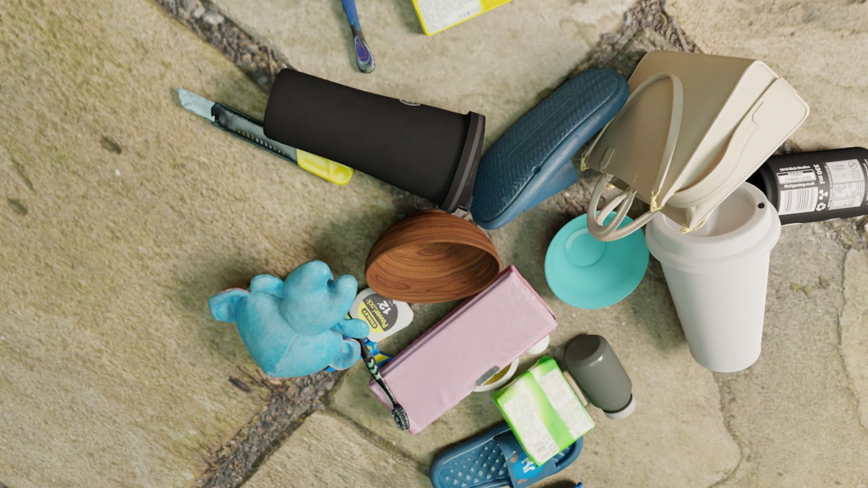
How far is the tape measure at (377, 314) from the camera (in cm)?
74.1
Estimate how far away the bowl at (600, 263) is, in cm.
73.0
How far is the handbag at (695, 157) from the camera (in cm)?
61.5
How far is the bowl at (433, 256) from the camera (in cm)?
68.8
